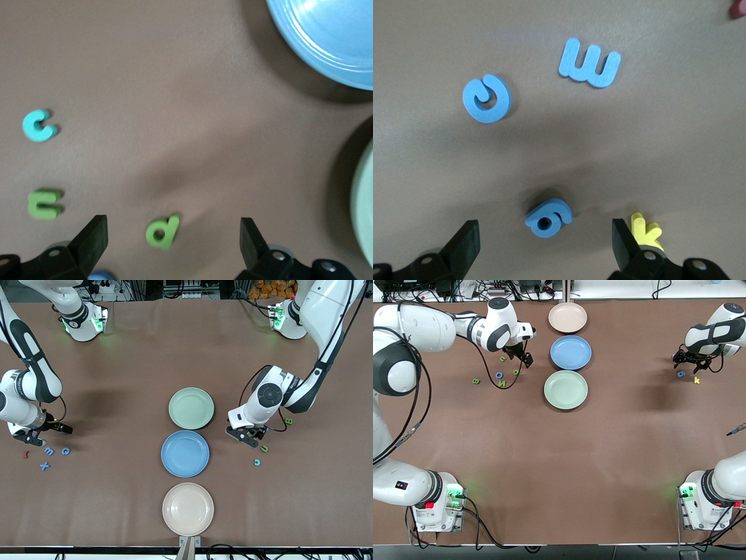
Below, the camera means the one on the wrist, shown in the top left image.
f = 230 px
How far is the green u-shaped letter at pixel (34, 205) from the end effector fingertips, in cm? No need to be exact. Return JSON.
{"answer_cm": 13}
